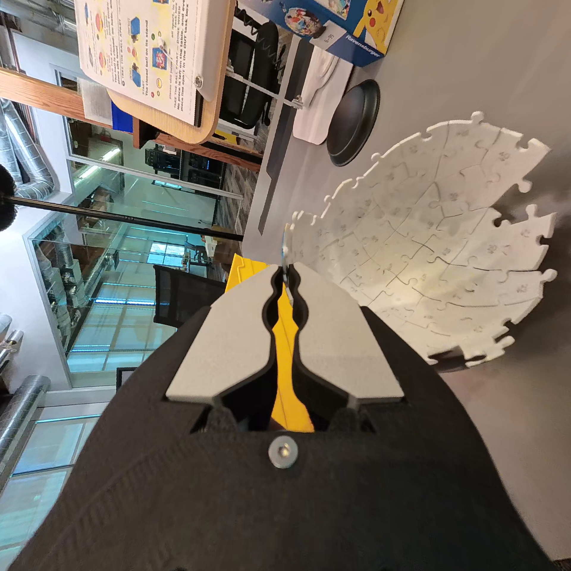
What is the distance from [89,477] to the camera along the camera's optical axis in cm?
4.9

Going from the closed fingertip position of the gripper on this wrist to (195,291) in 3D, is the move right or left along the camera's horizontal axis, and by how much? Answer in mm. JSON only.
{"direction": "left", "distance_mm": 460}

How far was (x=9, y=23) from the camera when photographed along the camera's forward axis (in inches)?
102.33

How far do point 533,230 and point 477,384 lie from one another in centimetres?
9.5

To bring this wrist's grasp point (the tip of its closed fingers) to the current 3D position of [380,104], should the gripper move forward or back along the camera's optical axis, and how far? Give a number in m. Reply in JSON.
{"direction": "forward", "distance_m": 0.112}

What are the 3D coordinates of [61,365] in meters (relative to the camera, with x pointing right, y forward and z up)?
(-3.536, 3.775, -1.258)

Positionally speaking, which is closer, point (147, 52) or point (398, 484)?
point (398, 484)

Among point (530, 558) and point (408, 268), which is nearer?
point (530, 558)

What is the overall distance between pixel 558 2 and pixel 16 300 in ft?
14.636

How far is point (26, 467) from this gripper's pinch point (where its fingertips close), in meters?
5.597

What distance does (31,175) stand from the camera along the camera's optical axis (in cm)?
284.0

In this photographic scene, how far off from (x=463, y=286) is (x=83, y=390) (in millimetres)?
5620

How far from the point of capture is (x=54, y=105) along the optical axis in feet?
6.492

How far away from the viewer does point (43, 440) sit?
370.2cm

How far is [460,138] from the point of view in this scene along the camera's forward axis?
12.9 centimetres

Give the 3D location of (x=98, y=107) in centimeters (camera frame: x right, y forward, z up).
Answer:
(-100.9, 129.3, 96.3)

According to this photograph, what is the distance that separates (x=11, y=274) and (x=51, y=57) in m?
2.463

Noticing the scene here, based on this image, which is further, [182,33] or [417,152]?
[182,33]

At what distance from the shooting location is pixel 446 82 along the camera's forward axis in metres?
0.188

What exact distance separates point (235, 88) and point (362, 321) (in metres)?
2.235

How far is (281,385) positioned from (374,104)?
308 millimetres

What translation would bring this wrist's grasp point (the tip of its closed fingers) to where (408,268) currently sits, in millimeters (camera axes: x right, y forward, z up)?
(92, 37, 3)

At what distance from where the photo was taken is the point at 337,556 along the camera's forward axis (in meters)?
0.037

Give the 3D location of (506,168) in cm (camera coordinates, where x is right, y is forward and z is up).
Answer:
(11.5, 12.5, 6.1)

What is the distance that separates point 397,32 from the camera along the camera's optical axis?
0.240 meters

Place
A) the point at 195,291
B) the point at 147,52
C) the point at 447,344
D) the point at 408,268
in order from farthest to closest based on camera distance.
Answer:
the point at 195,291 > the point at 147,52 > the point at 408,268 > the point at 447,344

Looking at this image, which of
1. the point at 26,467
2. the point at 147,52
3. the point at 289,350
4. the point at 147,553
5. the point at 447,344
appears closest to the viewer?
the point at 147,553
